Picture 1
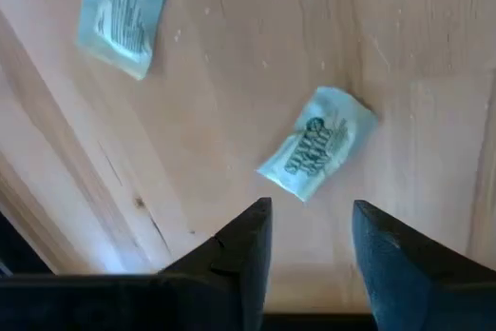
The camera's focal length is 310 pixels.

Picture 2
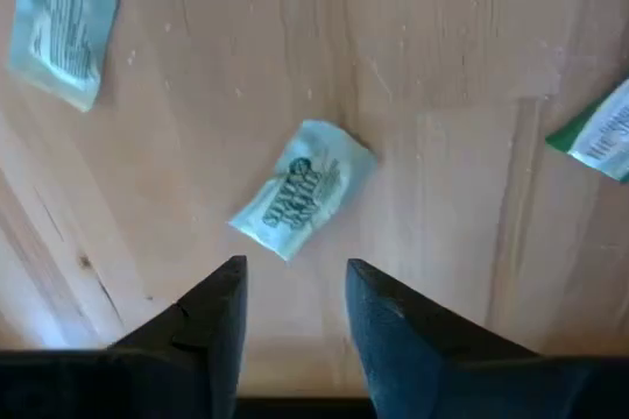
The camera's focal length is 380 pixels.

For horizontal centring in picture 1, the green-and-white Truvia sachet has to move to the right.
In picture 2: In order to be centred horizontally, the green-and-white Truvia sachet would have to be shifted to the right.
